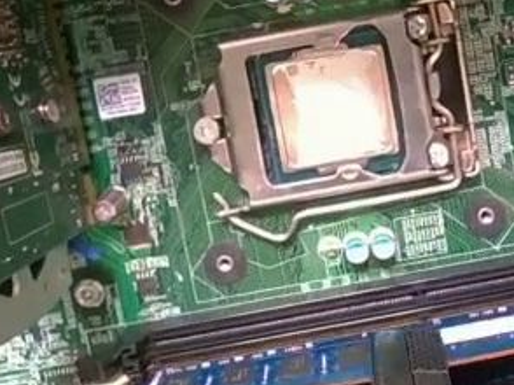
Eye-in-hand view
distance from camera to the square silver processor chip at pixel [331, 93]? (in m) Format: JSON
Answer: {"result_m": 0.187}
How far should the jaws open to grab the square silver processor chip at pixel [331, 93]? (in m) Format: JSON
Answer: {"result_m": 0.032}
